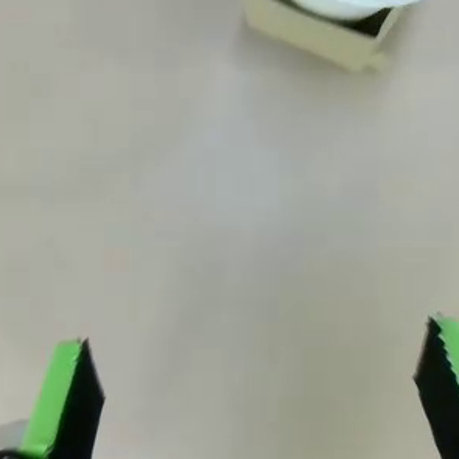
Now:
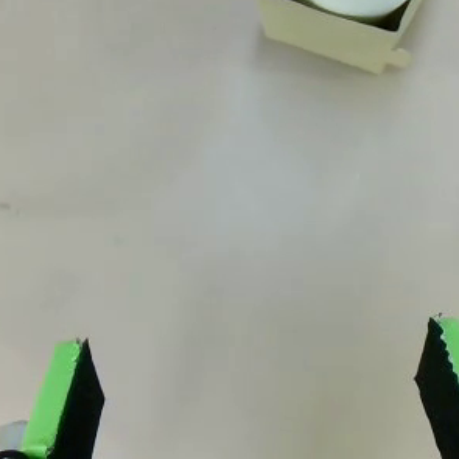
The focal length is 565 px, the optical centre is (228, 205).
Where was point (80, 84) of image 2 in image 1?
[65, 75]
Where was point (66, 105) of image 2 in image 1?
[51, 94]
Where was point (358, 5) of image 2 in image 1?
[340, 8]
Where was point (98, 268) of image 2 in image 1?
[82, 256]
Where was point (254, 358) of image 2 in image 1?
[233, 347]
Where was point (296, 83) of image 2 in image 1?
[279, 78]
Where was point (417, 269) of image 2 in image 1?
[394, 265]
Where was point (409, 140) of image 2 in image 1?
[390, 138]
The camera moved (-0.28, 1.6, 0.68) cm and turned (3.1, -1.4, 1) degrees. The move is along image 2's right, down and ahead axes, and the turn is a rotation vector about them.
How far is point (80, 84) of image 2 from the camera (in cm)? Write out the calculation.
Same point in image 1: (65, 75)
Lens distortion: too large to triangulate
Depth by eye ~ 39.0 cm
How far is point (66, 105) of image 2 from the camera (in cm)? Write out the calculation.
Same point in image 1: (51, 94)
Lens distortion: too large to triangulate
Depth by eye ~ 39.2 cm
